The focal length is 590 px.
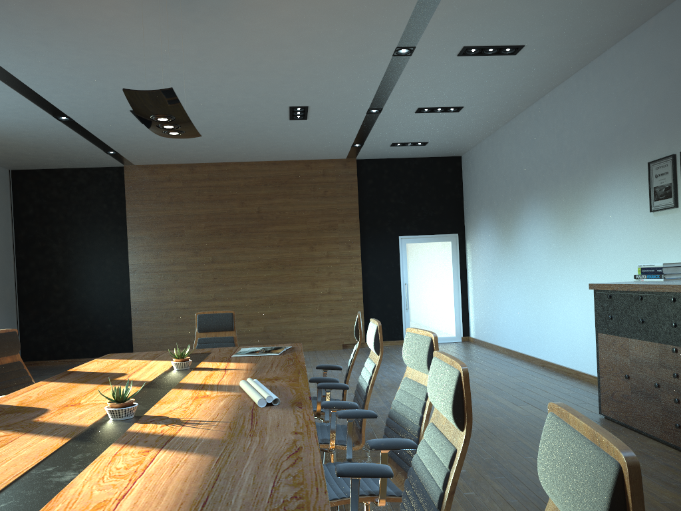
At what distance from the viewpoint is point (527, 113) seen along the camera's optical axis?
851cm

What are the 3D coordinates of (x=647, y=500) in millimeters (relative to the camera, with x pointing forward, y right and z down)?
(3481, 1813, 1283)

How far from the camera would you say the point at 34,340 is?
11111 millimetres

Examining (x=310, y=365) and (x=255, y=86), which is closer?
(x=255, y=86)

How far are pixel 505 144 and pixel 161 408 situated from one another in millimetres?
7926

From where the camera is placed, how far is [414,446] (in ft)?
8.38

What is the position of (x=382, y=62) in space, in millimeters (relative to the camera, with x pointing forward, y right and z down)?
(6420, 453, -2395)

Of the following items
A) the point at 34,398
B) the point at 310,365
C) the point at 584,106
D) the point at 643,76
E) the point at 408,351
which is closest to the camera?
the point at 408,351

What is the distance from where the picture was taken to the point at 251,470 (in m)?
1.88

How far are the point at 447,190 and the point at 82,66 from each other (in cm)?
745

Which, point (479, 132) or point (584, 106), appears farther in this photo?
point (479, 132)

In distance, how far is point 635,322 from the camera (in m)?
4.81

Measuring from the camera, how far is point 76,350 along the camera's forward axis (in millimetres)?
11178

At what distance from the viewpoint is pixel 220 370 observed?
4083mm

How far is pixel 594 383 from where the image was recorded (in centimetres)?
691

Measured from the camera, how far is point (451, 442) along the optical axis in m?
1.86

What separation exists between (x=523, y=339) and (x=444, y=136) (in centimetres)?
365

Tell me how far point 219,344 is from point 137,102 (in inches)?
109

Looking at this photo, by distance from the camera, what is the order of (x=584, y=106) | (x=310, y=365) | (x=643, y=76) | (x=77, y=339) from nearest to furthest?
(x=643, y=76)
(x=584, y=106)
(x=310, y=365)
(x=77, y=339)

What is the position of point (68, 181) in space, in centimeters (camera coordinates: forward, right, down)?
(1115, -514, -191)

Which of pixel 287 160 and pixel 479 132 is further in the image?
pixel 287 160

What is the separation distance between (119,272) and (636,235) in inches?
352

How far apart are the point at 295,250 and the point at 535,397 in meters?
6.14
